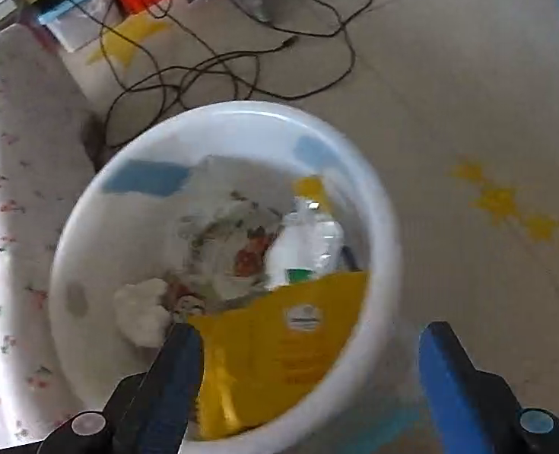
Question: Quick one: point (36, 394) nearer the lens than point (462, 213)? True or false?
Answer: true

Question: Quick one: point (186, 67) nearer the lens than point (405, 397)? True or false?
Answer: false

Question: Quick one: point (200, 220) nearer the lens than point (80, 449)? True or false?
Answer: false

Question: What depth would a depth sensor at the camera report for point (423, 20)?
Answer: 68.2 cm

Question: If you measured straight from point (80, 449) to point (186, 67) with a ruler, what would you get?
Answer: 76.8 cm

Question: Report the point-to-point distance between point (462, 213) and point (200, 220).
Answer: 35.1 cm

Question: Estimate the true distance between point (423, 20) and point (36, 394).
Answer: 72.8 cm

